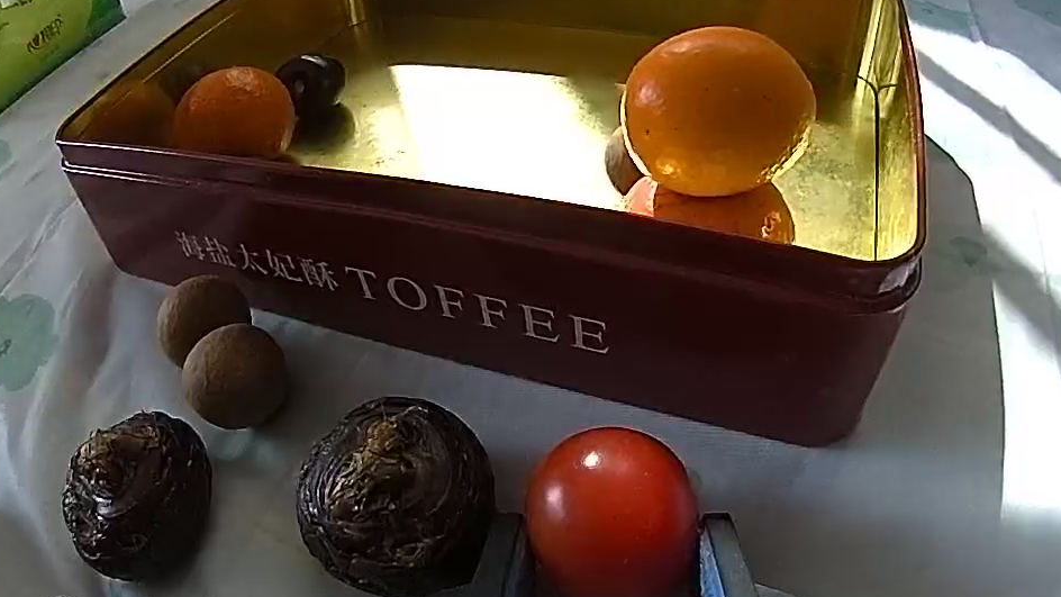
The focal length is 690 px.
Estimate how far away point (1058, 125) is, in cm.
23.6
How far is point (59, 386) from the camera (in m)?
0.15
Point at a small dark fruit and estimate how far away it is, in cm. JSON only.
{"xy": [313, 81], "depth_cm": 21.7}
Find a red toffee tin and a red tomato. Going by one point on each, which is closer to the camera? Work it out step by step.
Red toffee tin: pixel (504, 323), depth ≈ 14.2 cm
Red tomato: pixel (610, 519), depth ≈ 10.5 cm
Depths: 10.5 < 14.2
Closer: red tomato
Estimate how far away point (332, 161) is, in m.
0.21
